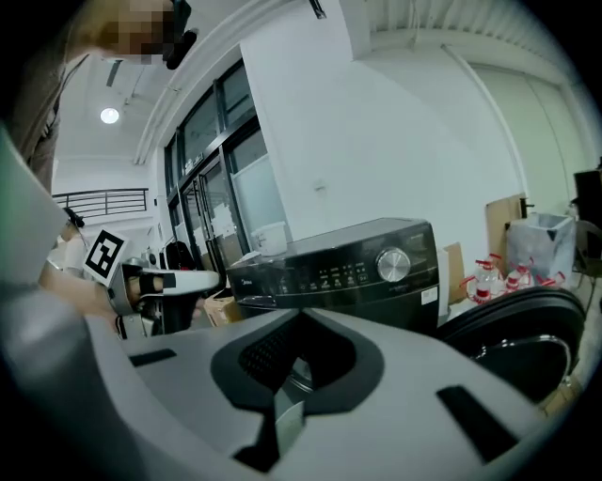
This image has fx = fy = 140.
farther from camera: the surface at 312,294 or the surface at 185,181?
the surface at 185,181
Which is more close to camera, the surface at 223,253 or the surface at 193,316?
the surface at 193,316
What is the Euclidean distance between the surface at 305,176 and the surface at 185,181?
2676 millimeters
